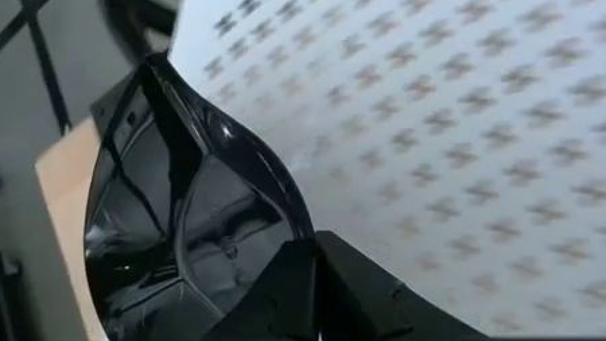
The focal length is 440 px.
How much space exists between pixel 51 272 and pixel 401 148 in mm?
1759

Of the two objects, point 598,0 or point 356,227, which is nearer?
point 598,0

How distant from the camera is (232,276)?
127 mm

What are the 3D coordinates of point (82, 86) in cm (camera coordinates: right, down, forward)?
(-80.5, -30.5, 152.6)

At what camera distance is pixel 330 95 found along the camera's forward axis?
13.9cm

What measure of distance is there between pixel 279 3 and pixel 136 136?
2.55 inches

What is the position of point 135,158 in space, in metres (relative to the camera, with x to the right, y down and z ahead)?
(-0.056, -0.004, 0.141)

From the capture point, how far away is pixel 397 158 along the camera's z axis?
132 mm

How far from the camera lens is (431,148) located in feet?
0.421

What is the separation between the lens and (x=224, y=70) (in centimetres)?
15.4

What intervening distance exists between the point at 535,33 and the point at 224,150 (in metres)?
0.089

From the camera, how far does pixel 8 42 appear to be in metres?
1.646

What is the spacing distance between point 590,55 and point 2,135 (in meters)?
2.039

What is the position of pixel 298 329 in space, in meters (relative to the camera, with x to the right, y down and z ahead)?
(-0.001, 0.022, 0.061)

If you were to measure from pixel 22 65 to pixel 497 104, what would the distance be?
193.7 cm

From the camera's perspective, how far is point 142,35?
31.0cm

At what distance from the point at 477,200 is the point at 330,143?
1.79 inches

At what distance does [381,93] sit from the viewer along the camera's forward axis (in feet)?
0.436

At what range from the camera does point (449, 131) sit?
126 millimetres

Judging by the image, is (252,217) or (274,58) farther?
(274,58)
